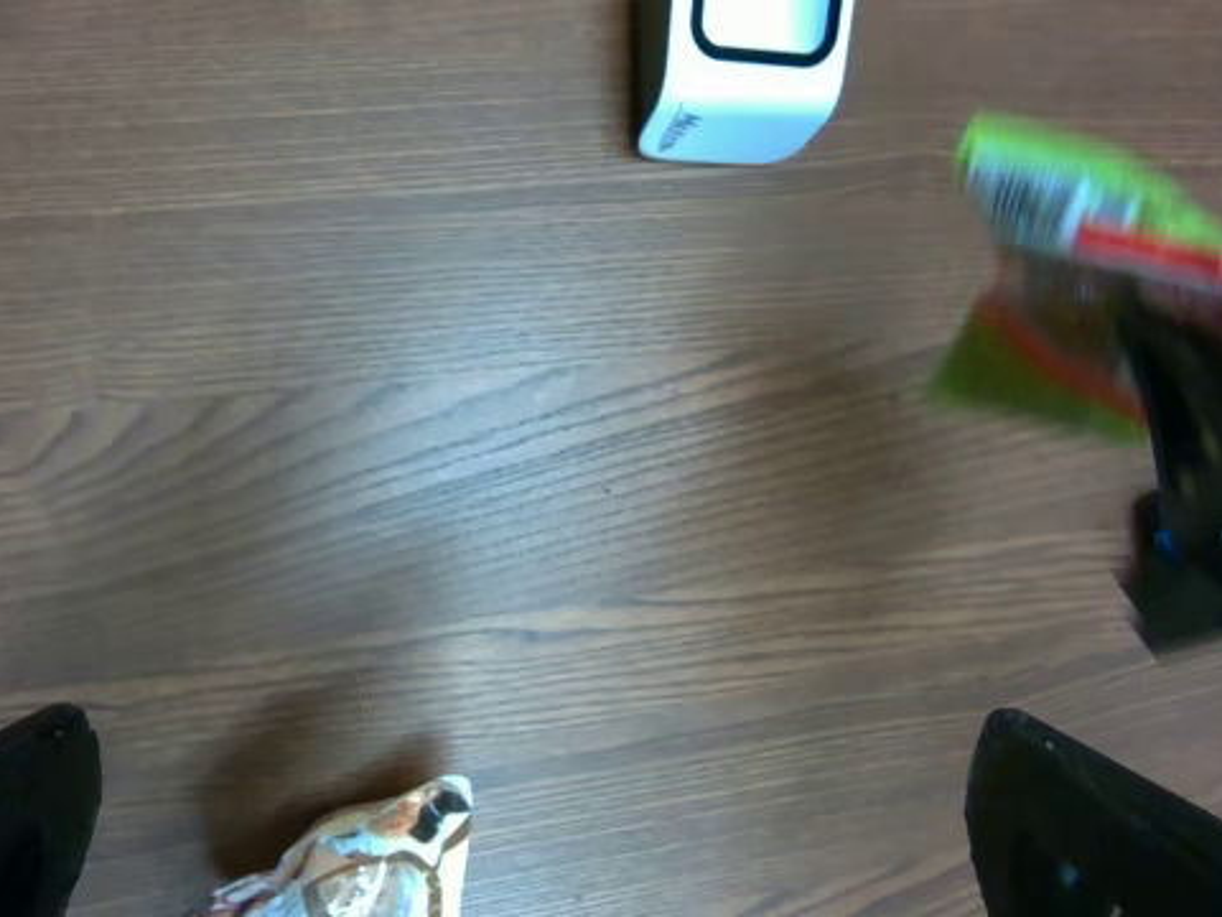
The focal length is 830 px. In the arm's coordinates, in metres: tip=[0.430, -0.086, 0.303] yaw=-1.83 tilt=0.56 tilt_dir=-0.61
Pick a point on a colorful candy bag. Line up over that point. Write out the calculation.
Colorful candy bag: at (1111, 243)
Where the gripper would land: (385, 571)
Offset right in the picture ≈ 0.209 m
Offset up in the picture ≈ 0.112 m
Picture right, in the arm's axes = (cos(yaw), sin(yaw)) = (cos(-1.83), sin(-1.83)) = (-0.256, -0.967)
Picture up, in the arm's axes = (-sin(yaw), cos(yaw)) = (0.967, -0.256)
Move = offset right × picture right + offset up × picture up = 0.209 × (-0.256, -0.967) + 0.112 × (0.967, -0.256) = (0.055, -0.231) m
Goal = tip + move = (0.430, -0.086) + (0.055, -0.231) = (0.485, -0.317) m
Length of the move = √(0.055² + (-0.231)²) = 0.237 m
Lined up before the move (within 0.02 m)? 0.237 ≥ 0.02, so no
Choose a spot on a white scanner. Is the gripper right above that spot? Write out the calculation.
White scanner: at (742, 59)
Where the gripper would land: (385, 571)
Offset right in the picture ≈ 0.153 m
Offset up in the picture ≈ 0.236 m
Picture right, in the arm's axes = (cos(yaw), sin(yaw)) = (cos(-1.83), sin(-1.83)) = (-0.256, -0.967)
Picture up, in the arm's axes = (-sin(yaw), cos(yaw)) = (0.967, -0.256)
Move = offset right × picture right + offset up × picture up = 0.153 × (-0.256, -0.967) + 0.236 × (0.967, -0.256) = (0.189, -0.208) m
Goal = tip + move = (0.430, -0.086) + (0.189, -0.208) = (0.619, -0.294) m
Length of the move = √(0.189² + (-0.208)²) = 0.281 m
Lined up (within 0.02 m)? 0.281 ≥ 0.02, so no
